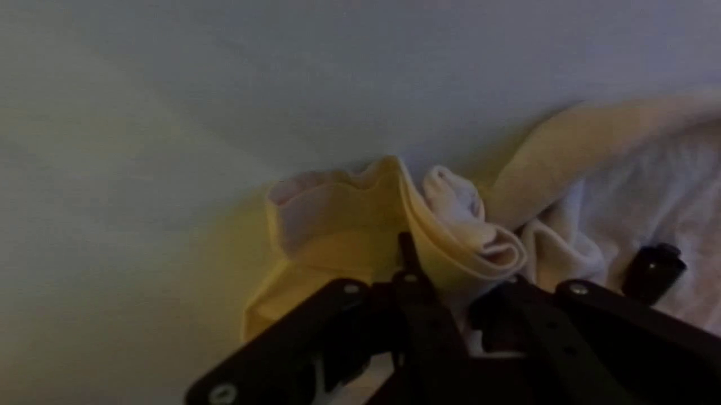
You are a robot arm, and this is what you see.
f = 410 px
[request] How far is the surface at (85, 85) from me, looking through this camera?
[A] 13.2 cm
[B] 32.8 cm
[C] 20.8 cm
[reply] A
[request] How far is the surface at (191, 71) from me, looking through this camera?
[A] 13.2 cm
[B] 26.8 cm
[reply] A
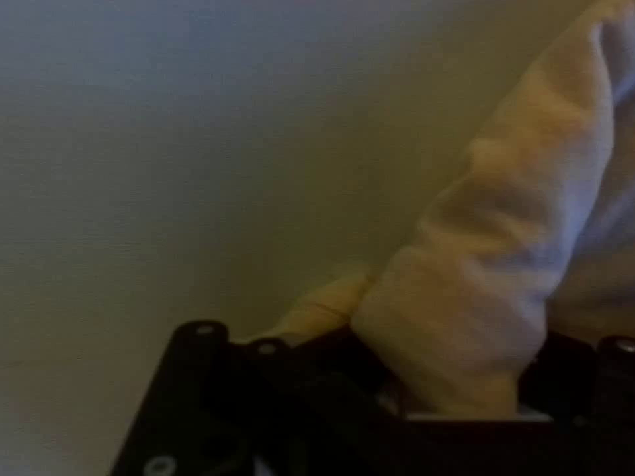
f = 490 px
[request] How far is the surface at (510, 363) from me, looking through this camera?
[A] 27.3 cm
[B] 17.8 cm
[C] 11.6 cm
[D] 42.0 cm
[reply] C
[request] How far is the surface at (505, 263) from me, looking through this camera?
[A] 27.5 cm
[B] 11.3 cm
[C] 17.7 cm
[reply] B
